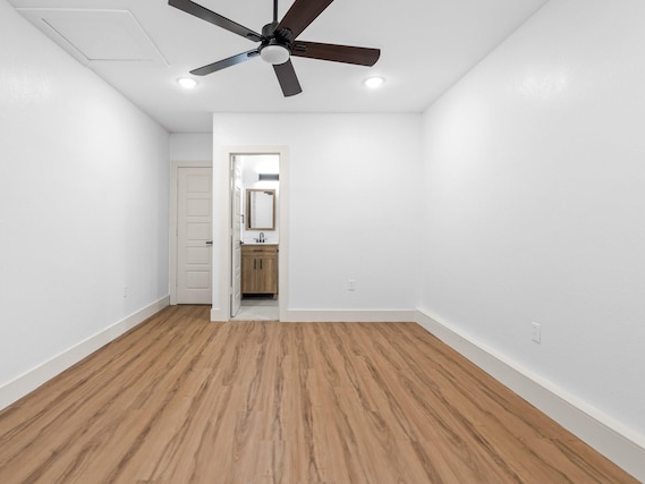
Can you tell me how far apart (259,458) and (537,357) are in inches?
70.1

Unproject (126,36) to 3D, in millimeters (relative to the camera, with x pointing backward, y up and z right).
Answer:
(-2309, 1519, -1451)

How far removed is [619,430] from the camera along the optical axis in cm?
146

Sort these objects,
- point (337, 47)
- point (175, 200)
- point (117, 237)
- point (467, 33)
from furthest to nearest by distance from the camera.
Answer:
1. point (175, 200)
2. point (117, 237)
3. point (467, 33)
4. point (337, 47)

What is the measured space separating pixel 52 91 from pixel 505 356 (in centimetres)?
391

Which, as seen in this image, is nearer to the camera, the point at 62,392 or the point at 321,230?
the point at 62,392

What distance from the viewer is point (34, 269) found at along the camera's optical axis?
7.16 feet

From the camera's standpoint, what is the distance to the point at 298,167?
379 cm

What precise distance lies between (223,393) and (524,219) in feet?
7.71

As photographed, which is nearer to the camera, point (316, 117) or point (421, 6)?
point (421, 6)

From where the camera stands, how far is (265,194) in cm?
583

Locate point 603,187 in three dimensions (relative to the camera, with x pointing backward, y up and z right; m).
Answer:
(-1.58, 0.28, 1.43)

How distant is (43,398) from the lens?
2.03 meters

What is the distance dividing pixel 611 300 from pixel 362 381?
5.06ft

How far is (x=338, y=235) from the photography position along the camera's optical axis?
381 centimetres

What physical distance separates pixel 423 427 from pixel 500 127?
2.17m

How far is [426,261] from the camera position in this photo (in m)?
3.64

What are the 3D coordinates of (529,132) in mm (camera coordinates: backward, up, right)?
(-2077, 734, 1385)

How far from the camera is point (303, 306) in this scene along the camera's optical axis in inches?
150

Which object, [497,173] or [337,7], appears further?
[497,173]

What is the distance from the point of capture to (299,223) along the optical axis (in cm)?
379

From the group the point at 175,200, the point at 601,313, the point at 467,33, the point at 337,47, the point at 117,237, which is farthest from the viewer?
the point at 175,200

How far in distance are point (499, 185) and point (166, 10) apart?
2641mm
